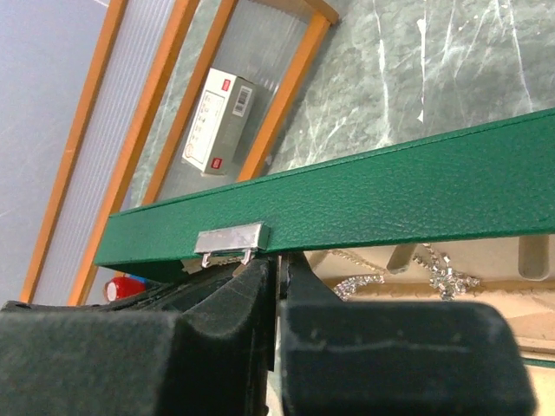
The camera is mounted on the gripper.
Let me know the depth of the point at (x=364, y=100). 35.5 cm.
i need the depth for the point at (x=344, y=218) 11.6 cm.
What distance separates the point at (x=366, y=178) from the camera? 11.8 cm.
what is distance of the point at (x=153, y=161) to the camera 56.8 cm.
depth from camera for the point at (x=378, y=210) 10.9 cm.
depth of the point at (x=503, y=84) 27.3 cm.
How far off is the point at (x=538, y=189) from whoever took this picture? 8.2 cm.
